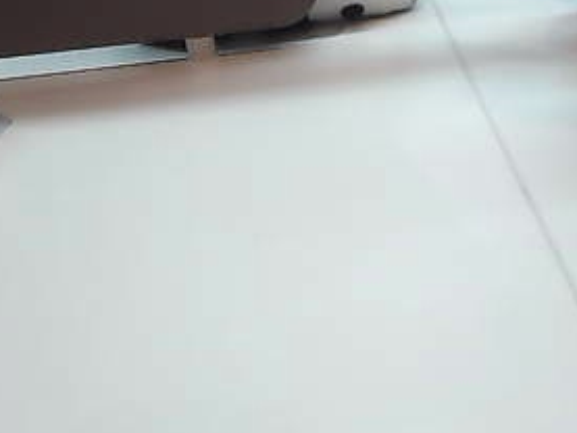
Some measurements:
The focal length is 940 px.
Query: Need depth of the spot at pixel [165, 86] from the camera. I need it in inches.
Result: It's roughly 28.3 in from the lens.
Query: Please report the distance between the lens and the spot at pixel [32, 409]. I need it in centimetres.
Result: Approximately 38.9 cm.
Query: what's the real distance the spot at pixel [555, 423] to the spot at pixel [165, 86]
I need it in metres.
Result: Approximately 0.457 m.
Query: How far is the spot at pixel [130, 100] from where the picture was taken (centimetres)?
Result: 69.9 cm or so.
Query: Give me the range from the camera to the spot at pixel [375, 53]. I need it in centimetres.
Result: About 72.8 cm.
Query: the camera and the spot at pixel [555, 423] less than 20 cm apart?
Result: no
